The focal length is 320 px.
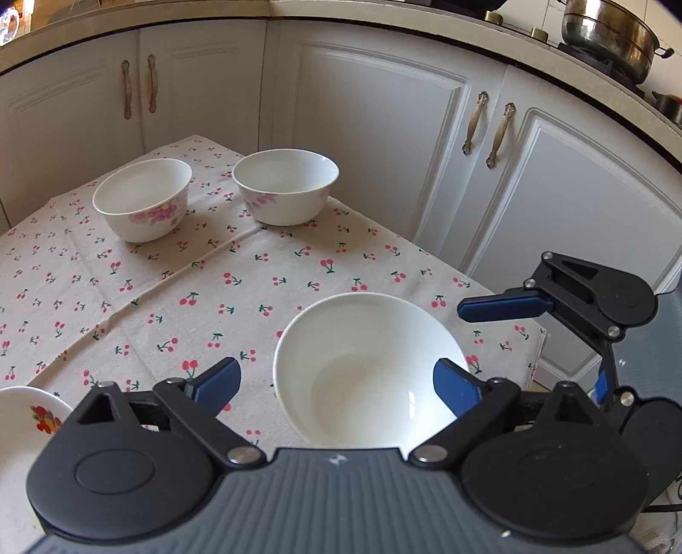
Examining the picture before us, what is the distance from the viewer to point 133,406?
0.254 ft

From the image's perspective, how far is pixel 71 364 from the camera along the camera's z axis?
0.180m

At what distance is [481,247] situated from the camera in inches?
26.02

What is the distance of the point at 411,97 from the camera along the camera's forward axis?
57.5 cm

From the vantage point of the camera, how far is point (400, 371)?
0.171 m

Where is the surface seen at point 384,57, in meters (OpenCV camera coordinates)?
(0.099, -0.492, 0.549)

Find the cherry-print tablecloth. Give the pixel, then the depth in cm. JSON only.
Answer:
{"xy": [171, 298], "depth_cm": 24.2}

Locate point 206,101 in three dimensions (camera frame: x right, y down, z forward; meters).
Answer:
(-0.339, -0.477, 0.665)

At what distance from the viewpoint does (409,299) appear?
27.7cm

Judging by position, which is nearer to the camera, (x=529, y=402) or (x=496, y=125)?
(x=529, y=402)

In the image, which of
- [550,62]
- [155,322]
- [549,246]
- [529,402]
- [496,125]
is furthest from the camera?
[549,246]

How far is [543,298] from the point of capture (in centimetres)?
15.4

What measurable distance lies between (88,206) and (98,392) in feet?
1.218

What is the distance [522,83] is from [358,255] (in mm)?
470

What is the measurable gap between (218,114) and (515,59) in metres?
0.722

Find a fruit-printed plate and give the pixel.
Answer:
(26, 426)

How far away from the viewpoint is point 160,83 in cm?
52.9

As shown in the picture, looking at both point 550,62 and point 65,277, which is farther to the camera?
point 550,62

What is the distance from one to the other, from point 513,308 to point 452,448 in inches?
5.13
